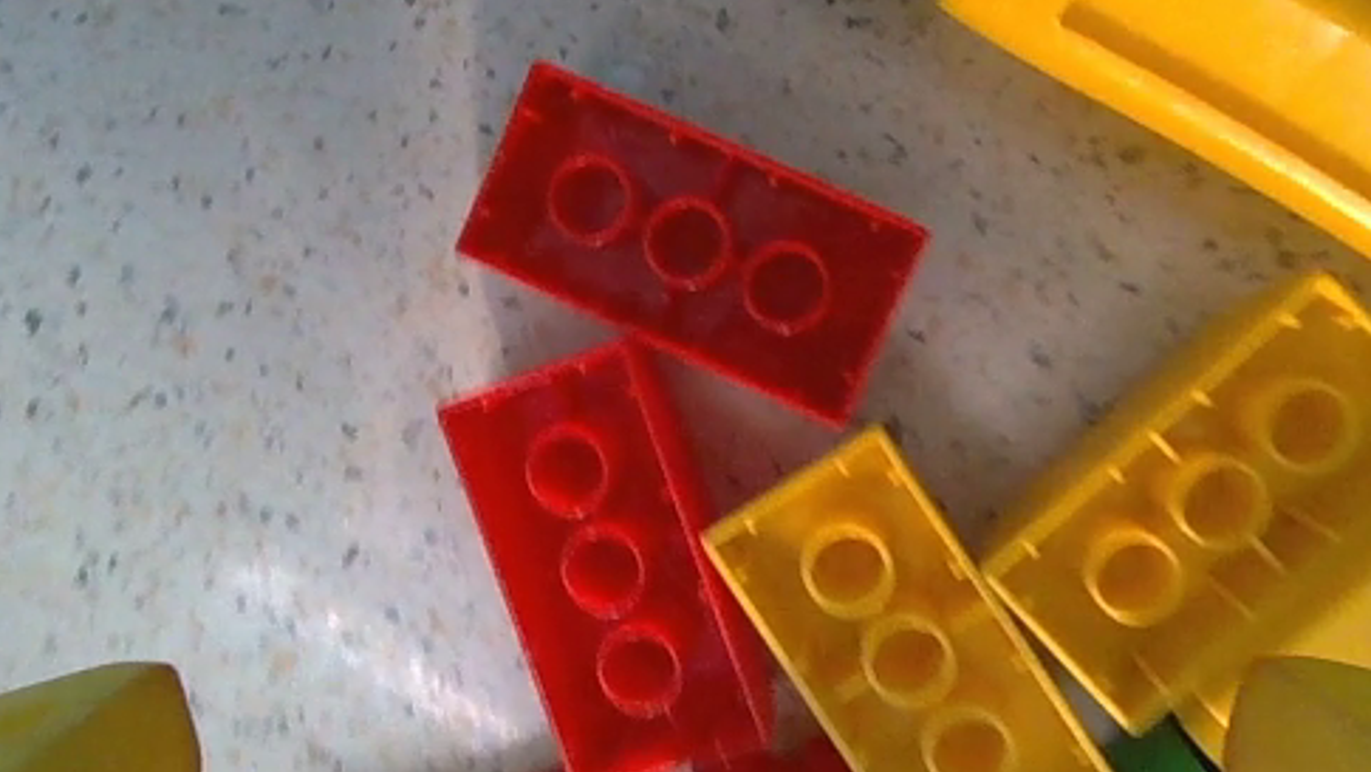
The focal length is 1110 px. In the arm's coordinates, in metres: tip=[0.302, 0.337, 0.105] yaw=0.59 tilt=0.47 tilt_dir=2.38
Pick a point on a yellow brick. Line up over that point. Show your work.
Yellow brick: pixel (905, 657)
Where the gripper would land: (757, 539)
Gap right in the picture ≈ 0.022 m
Gap up in the picture ≈ -0.018 m
Picture right, in the arm's axes = (cos(yaw), sin(yaw)) = (cos(0.59), sin(0.59)) = (0.831, 0.556)
Picture up, in the arm's axes = (-sin(yaw), cos(yaw)) = (-0.556, 0.831)
Move = gap right × picture right + gap up × picture up = 0.022 × (0.831, 0.556) + (-0.018) × (-0.556, 0.831) = (0.028, -0.003) m
Goal = tip + move = (0.302, 0.337) + (0.028, -0.003) = (0.330, 0.334) m
Distance to move = √(0.028² + (-0.003)²) = 0.028 m
Lined up before moving (within 0.02 m)? 0.028 ≥ 0.02, so no
